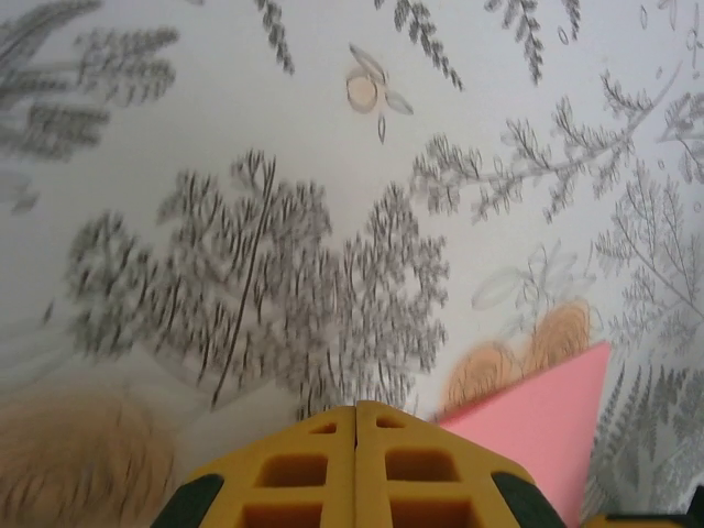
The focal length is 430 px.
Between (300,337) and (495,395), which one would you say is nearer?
(300,337)

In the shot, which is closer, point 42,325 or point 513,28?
point 42,325

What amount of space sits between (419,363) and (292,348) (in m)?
0.039

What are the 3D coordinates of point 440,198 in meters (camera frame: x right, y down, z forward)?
(0.022, -0.016, 0.104)

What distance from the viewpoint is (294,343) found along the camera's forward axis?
3.55 inches

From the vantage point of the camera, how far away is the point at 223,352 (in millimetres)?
82

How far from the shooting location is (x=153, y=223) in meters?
0.070

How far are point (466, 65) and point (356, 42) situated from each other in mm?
31

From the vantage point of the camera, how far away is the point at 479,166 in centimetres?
10.9

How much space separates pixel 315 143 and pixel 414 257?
3.7 cm

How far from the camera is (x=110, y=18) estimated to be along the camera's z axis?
61 millimetres

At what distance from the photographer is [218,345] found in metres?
0.081

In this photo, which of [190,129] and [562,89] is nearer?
[190,129]

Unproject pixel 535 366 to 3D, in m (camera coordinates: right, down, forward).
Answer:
(0.063, 0.034, 0.144)

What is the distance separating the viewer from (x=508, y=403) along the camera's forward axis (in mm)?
140

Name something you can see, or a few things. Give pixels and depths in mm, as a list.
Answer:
- sheet (539, 425): 154 mm

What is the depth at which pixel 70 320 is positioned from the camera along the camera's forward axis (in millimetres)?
67

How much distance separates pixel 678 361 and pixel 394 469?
219 millimetres
